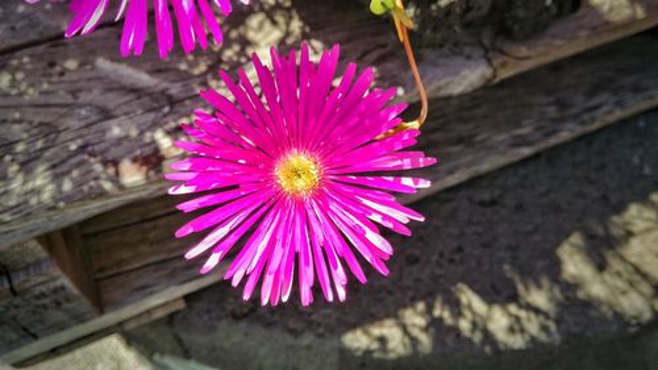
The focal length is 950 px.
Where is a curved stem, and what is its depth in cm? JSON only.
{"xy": [415, 75], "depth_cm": 16.6}
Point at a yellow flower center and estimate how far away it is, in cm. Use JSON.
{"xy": [298, 174], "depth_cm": 18.9}
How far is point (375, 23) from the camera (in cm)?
19.7
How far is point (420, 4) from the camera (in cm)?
18.5
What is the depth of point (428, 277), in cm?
24.4
